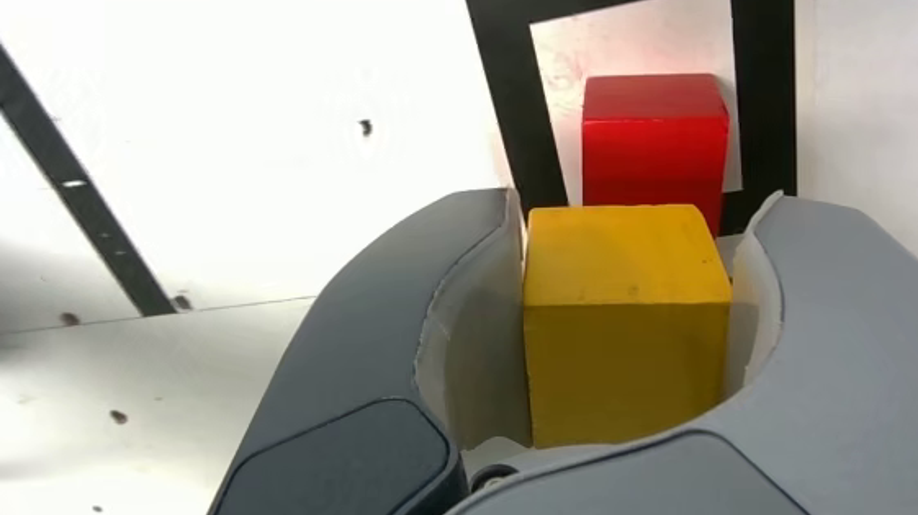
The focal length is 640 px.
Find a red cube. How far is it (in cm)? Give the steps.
Pixel: (655, 147)
Endpoints: (581, 155), (729, 155)
Span in pixels = 729 - 581 = 148 px
Real span ≈ 4.1 cm
Depth = focal length * real span / span in pixels = 640 * 4.1 / 148 = 17.7 cm
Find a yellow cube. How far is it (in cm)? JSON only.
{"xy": [625, 335], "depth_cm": 11.9}
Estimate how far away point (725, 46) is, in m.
0.199
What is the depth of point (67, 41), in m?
0.225
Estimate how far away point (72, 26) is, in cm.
22.1
